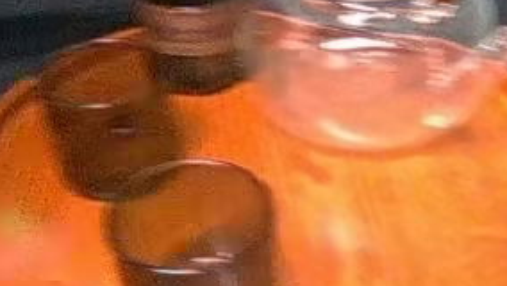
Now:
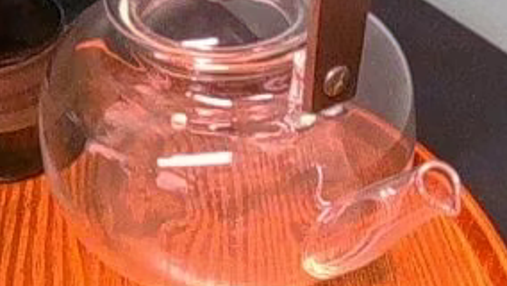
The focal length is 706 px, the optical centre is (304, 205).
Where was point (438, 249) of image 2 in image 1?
out of view
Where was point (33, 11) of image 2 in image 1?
out of view
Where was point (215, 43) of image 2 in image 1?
out of view
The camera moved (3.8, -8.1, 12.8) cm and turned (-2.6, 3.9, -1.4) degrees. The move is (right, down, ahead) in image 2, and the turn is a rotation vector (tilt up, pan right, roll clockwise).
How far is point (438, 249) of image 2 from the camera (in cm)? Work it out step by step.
Match in image 1: out of view, so can't triangulate
Depth ≈ 28.9 cm
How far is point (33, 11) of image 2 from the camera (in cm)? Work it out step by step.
Match in image 1: out of view, so can't triangulate
Depth ≈ 31.1 cm
